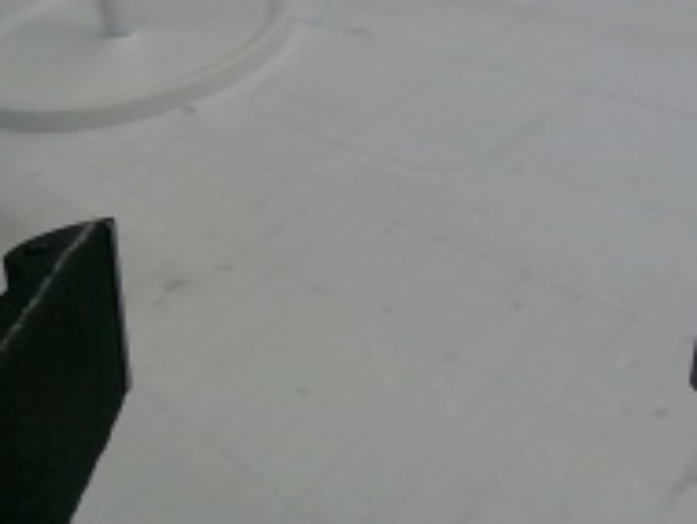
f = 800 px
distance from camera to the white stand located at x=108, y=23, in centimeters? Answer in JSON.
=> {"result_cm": 48.1}
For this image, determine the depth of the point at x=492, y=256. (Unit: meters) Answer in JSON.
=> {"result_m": 0.298}
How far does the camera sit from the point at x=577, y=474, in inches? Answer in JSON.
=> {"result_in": 8.8}
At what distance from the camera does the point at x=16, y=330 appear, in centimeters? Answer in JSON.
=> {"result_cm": 7.3}
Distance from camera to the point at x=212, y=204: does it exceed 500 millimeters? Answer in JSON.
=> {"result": false}
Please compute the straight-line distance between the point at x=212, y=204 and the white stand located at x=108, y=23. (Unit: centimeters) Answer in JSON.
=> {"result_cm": 20.0}
